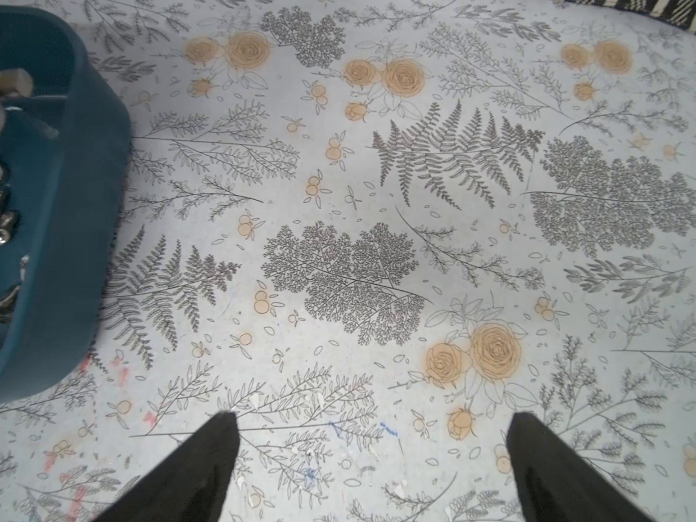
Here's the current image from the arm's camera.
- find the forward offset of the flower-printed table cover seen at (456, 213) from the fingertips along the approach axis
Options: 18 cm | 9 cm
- 18 cm
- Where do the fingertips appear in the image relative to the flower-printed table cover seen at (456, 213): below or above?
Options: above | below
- below
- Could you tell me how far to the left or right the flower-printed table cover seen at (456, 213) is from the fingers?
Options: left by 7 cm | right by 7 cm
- right by 7 cm
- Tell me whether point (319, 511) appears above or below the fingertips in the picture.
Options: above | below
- below
